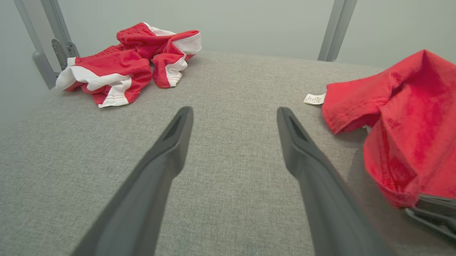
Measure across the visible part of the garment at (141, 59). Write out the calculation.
Physical size: about 21.6 cm
Endpoints: (64, 89), (200, 38)
Size in pixels = sqrt((200 - 64)^2 + (89 - 38)^2) = 145 px
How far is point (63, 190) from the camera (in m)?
0.183
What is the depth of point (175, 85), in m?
0.315
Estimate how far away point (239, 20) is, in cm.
67.2
